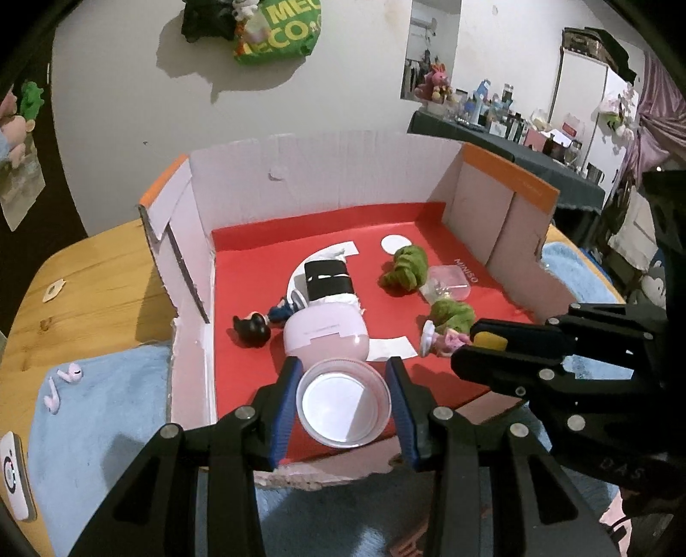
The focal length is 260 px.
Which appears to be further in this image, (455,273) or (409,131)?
(409,131)

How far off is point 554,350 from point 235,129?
126.7 cm

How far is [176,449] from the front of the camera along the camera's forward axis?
55 millimetres

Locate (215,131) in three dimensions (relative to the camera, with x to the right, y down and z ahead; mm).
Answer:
(-562, -728, 890)

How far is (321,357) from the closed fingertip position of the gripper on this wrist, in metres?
0.02

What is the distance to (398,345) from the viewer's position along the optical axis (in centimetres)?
17.8

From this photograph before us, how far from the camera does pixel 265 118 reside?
93.2 cm

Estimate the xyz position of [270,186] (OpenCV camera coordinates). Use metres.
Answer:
(-0.065, -0.099, 0.214)

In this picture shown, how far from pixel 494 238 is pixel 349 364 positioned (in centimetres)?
20.8

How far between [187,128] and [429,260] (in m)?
1.19

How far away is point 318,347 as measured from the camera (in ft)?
0.48

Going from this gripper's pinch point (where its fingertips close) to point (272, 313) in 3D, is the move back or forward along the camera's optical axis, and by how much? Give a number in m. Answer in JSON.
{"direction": "forward", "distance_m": 0.046}

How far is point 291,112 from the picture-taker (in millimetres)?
945

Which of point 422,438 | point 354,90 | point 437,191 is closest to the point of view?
point 422,438

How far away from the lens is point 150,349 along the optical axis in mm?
163

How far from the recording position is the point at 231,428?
6.8 cm

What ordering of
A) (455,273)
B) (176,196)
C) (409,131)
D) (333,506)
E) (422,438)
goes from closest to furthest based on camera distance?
(422,438)
(333,506)
(176,196)
(455,273)
(409,131)

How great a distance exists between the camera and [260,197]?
8.57 inches

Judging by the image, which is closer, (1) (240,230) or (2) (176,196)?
(2) (176,196)

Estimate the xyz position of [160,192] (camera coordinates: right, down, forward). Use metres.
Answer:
(-0.099, -0.056, 0.108)

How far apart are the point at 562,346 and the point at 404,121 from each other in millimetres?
1396

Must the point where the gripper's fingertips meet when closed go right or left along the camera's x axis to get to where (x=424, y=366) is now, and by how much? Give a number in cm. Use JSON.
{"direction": "right", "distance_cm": 5.4}

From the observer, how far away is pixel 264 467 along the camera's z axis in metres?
0.07

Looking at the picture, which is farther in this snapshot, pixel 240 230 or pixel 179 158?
pixel 240 230

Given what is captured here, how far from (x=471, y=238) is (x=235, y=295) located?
9.74 inches

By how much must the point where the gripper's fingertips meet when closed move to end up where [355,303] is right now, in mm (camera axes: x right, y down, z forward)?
(8, -30, 43)

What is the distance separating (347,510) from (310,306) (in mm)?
127
